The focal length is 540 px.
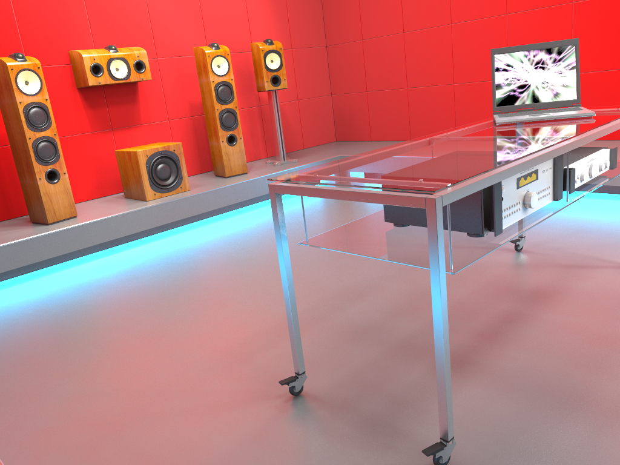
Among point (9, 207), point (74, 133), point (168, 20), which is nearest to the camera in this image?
point (9, 207)

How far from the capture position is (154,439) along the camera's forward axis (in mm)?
1554

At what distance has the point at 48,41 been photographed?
380cm

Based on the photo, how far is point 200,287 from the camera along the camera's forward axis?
2.73 m

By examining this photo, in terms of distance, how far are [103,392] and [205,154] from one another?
3214mm

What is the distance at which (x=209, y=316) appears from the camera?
2.35m

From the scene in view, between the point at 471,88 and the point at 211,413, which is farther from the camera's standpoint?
the point at 471,88

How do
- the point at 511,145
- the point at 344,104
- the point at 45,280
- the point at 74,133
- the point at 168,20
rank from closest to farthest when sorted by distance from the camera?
the point at 511,145 < the point at 45,280 < the point at 74,133 < the point at 168,20 < the point at 344,104

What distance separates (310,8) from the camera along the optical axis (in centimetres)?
545

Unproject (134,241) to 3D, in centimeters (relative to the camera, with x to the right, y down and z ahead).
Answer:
(-123, 6, 377)

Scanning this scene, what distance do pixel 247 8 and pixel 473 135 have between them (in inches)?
146

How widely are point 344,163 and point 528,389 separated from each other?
2.82 ft

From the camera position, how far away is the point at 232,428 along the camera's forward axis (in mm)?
1563

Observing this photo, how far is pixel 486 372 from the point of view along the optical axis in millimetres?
1684

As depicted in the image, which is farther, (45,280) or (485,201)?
(45,280)

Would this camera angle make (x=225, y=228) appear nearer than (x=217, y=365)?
No

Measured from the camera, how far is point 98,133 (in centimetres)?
412

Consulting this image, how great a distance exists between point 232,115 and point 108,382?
2.81m

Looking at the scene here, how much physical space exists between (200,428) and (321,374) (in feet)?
1.41

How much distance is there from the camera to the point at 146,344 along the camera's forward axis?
2.16 metres

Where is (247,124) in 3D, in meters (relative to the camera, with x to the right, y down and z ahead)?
(-0.59, -1.02, 5.08)

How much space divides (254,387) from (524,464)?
2.76ft

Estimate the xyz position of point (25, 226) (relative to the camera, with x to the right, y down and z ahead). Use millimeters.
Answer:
(-1837, -37, 3463)
